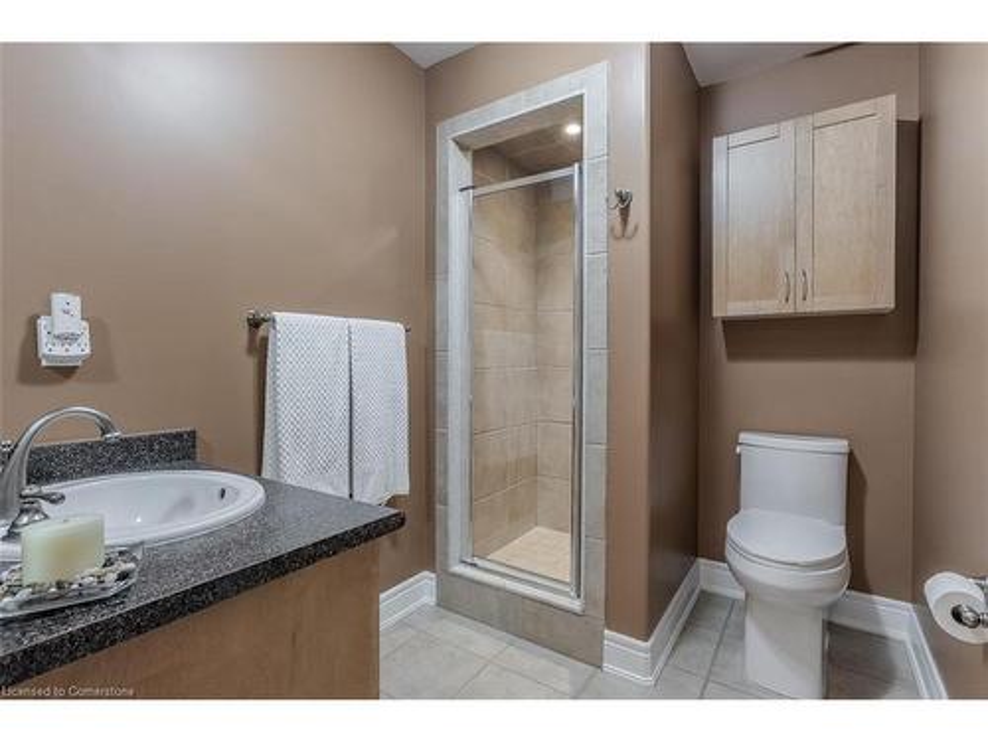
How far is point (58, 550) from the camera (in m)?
0.621
